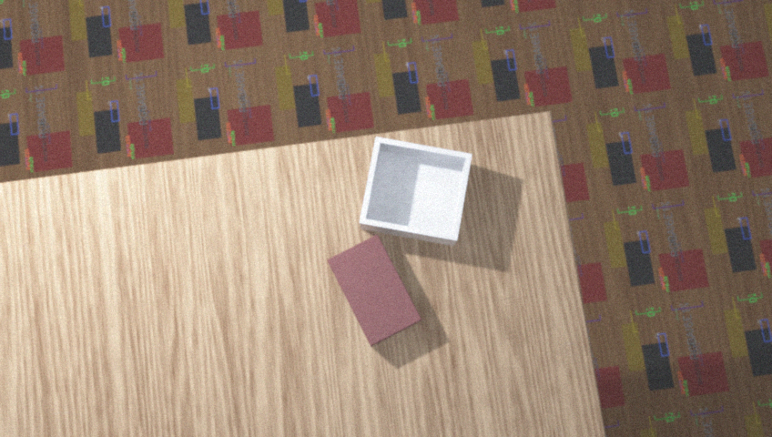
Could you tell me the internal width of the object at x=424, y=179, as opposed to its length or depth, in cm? 7.9
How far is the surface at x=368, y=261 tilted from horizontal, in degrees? 0
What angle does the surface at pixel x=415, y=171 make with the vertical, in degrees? 90
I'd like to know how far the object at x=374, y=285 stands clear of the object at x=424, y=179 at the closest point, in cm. 0.5
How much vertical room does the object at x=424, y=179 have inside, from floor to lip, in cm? 3.6
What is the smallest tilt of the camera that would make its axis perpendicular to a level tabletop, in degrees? 9
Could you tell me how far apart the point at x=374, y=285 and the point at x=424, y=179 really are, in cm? 12.5
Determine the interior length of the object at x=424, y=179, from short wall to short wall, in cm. 8.8
